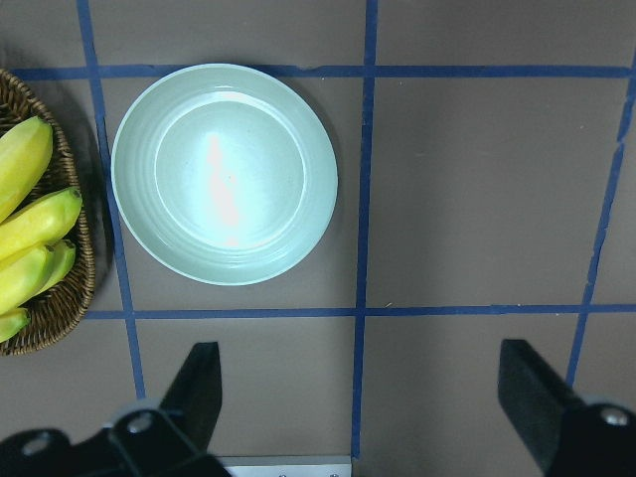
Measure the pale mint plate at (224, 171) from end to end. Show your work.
Physical size: about 19.6 cm
Edge pixels: (121, 123), (326, 225)
Size in the image = sqrt((326 - 121)^2 + (225 - 123)^2) = 229 px
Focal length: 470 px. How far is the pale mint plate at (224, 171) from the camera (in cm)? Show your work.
Distance from the camera = focal length * physical size / size in the image = 470 * 19.6 / 229 = 40.2 cm
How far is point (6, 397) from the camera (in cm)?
50.8
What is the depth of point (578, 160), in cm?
43.8
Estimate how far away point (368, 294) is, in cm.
47.9
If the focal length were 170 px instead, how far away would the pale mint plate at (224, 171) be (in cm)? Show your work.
Distance from the camera = focal length * physical size / size in the image = 170 * 19.6 / 229 = 14.6 cm
